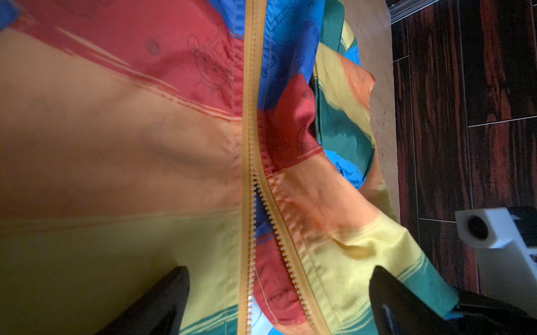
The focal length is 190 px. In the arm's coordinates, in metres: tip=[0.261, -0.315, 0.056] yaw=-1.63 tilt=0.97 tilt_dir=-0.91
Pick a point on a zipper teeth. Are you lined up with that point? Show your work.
Zipper teeth: pixel (284, 251)
Where the gripper would land if lowered straight down: (233, 262)
Offset right in the image ≈ 0.027 m
Offset up in the image ≈ 0.004 m
Image right, in the arm's axes = (cos(yaw), sin(yaw)) = (cos(-1.63), sin(-1.63)) = (-0.059, -0.998)
Image up, in the arm's axes = (-sin(yaw), cos(yaw)) = (0.998, -0.059)
Move = offset right × image right + offset up × image up = 0.027 × (-0.059, -0.998) + 0.004 × (0.998, -0.059) = (0.002, -0.027) m
Goal = tip + move = (0.261, -0.315) + (0.002, -0.027) = (0.263, -0.342) m
Distance to move = √(0.002² + (-0.027)²) = 0.027 m
Lined up (within 0.02 m)? 0.027 ≥ 0.02, so no
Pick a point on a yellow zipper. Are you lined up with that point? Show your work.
Yellow zipper: pixel (254, 178)
Where the gripper would land if lowered straight down: (233, 262)
Offset right in the image ≈ 0.014 m
Offset up in the image ≈ 0.049 m
Image right, in the arm's axes = (cos(yaw), sin(yaw)) = (cos(-1.63), sin(-1.63)) = (-0.059, -0.998)
Image up, in the arm's axes = (-sin(yaw), cos(yaw)) = (0.998, -0.059)
Move = offset right × image right + offset up × image up = 0.014 × (-0.059, -0.998) + 0.049 × (0.998, -0.059) = (0.048, -0.017) m
Goal = tip + move = (0.261, -0.315) + (0.048, -0.017) = (0.309, -0.332) m
Distance to move = √(0.048² + (-0.017)²) = 0.051 m
Lined up (within 0.02 m)? 0.051 ≥ 0.02, so no
